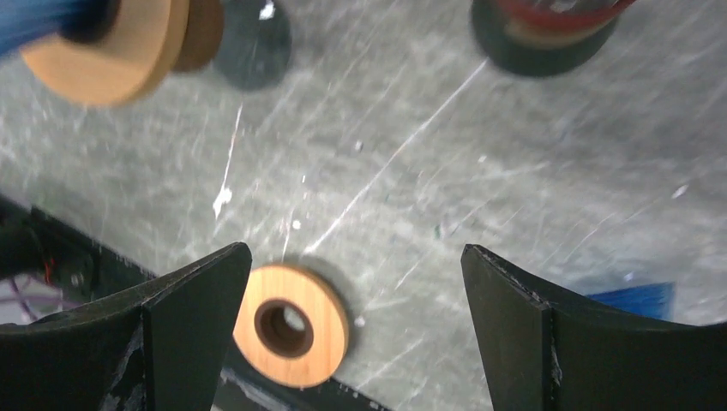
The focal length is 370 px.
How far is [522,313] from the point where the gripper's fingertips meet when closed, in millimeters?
73

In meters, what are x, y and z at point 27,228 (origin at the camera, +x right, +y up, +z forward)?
(-0.411, -0.029, 0.440)

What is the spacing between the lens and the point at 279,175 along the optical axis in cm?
33.7

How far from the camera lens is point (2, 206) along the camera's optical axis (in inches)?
18.13

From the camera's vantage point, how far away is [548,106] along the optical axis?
0.259 metres

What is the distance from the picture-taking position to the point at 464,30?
0.265 meters

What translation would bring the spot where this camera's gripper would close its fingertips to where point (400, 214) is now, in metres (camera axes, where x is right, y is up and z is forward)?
(0.031, 0.010, 0.160)

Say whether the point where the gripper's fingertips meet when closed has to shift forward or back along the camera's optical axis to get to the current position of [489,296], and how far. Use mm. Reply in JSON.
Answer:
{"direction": "back", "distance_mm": 34}

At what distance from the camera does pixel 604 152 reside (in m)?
0.254

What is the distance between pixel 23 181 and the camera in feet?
1.481

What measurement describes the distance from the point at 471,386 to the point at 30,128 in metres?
0.553

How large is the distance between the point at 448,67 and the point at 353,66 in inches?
2.94

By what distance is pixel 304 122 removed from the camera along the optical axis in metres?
0.318

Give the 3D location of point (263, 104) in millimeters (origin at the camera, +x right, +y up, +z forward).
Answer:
(-94, 87, 327)

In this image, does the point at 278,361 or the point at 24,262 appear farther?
the point at 24,262

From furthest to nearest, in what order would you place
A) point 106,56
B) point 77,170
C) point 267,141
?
point 77,170, point 267,141, point 106,56

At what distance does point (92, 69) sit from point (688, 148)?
14.10 inches

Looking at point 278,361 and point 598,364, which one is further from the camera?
point 278,361

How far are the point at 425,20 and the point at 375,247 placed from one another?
184mm

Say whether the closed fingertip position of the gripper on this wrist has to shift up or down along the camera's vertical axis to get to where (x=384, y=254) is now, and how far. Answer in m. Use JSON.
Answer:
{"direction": "down", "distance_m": 0.025}

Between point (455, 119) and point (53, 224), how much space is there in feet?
1.606

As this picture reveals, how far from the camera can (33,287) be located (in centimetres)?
48.3

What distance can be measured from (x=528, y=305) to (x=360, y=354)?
0.295 metres

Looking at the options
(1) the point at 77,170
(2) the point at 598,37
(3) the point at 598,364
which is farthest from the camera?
(1) the point at 77,170

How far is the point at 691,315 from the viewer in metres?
0.259

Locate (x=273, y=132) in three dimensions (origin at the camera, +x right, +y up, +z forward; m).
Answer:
(-0.086, 0.063, 0.330)

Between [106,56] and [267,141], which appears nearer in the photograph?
[106,56]
